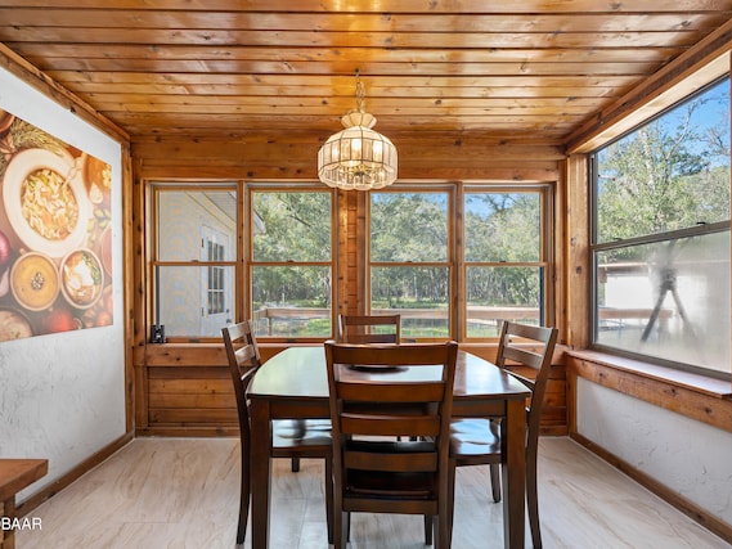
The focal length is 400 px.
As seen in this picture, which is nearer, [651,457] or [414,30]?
[414,30]

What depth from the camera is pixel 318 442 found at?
184 cm

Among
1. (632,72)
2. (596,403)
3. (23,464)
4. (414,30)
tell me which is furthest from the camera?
(596,403)

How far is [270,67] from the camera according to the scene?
230cm

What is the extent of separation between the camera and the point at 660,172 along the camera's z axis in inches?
105

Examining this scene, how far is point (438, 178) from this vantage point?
11.2ft

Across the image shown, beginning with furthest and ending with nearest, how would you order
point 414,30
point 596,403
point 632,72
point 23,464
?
point 596,403 → point 632,72 → point 414,30 → point 23,464

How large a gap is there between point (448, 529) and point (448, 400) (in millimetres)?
494

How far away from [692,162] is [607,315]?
1234mm

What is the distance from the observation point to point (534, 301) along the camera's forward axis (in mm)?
3583

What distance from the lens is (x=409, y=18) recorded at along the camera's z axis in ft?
6.31

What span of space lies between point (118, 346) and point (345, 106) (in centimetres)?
248

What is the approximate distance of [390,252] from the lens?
354 centimetres

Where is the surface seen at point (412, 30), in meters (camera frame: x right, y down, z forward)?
(0.23, -1.20, 2.00)

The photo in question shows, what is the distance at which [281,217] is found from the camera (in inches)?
137

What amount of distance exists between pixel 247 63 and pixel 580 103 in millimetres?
2232

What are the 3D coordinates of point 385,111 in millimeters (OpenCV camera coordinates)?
(135, -1176, 2916)

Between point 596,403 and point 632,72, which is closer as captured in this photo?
point 632,72

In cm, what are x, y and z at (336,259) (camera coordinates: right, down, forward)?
(-26, -13, 345)

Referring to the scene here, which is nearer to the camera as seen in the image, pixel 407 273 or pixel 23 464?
pixel 23 464

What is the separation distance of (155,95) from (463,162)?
2.38m

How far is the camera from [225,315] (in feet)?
11.3

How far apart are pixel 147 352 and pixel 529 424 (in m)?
2.86
